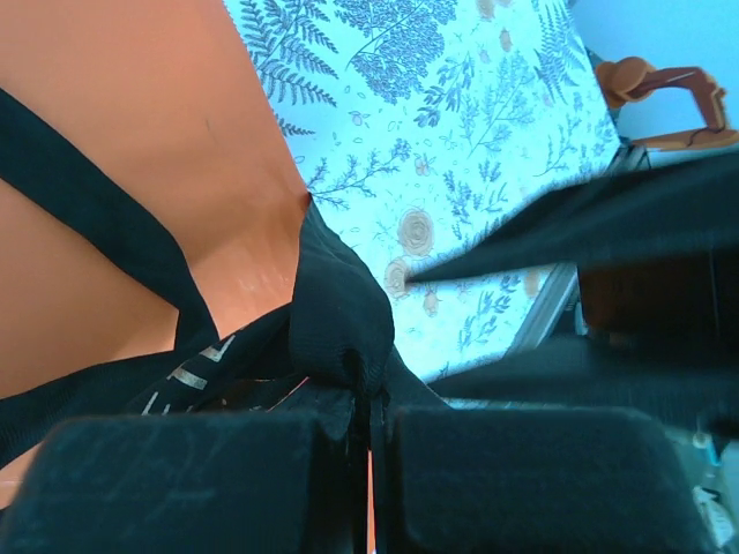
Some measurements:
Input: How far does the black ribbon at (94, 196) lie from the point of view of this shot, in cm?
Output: It's 20.6 cm away.
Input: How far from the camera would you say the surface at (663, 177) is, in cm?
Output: Looks like 12.5 cm.
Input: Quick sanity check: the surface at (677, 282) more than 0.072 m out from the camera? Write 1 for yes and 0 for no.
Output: 1
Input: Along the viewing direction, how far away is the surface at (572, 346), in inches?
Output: 6.2 in.
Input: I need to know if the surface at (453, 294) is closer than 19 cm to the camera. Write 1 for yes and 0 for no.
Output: 0
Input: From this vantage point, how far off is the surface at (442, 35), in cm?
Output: 37.7 cm or so.
